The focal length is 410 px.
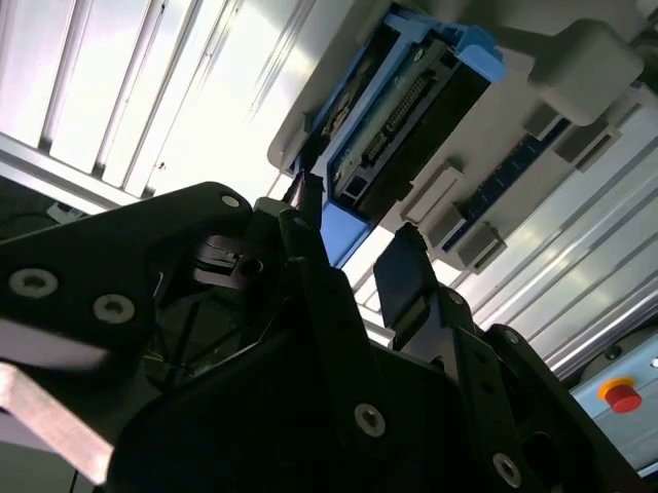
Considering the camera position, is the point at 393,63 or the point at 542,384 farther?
the point at 393,63

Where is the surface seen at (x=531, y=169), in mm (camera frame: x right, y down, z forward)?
(160, -59, 319)

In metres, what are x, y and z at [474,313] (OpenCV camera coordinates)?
(0.150, 0.070, 0.413)

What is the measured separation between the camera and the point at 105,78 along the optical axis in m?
0.28

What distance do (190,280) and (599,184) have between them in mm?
356

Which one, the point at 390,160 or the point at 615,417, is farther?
the point at 615,417

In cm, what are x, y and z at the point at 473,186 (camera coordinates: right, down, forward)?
(11.7, -4.7, 32.5)

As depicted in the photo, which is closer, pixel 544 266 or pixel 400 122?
pixel 400 122

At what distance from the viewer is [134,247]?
76 millimetres

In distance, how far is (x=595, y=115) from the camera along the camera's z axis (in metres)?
0.16

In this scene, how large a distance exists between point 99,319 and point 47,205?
142.2 centimetres

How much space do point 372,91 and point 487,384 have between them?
0.14m

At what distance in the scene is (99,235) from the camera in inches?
2.96

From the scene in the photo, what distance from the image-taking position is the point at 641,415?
45.5 centimetres

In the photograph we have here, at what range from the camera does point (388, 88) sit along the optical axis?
0.17 m

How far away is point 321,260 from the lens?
0.328 ft

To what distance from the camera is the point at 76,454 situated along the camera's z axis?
5.8 centimetres

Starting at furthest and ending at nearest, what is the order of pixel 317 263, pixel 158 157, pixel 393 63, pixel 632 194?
pixel 632 194, pixel 158 157, pixel 393 63, pixel 317 263

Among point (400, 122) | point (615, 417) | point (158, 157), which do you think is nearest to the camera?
point (400, 122)

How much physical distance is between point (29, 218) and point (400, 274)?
4.760 ft

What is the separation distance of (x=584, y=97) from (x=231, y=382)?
0.16m

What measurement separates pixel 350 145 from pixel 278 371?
4.85 inches

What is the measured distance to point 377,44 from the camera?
0.23 m
